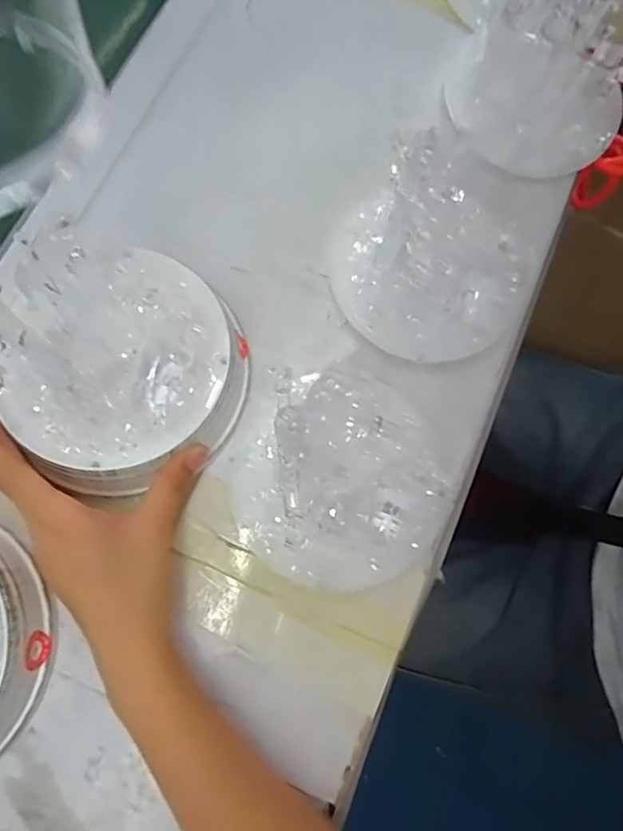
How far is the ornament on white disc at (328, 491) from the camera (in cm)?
34.1
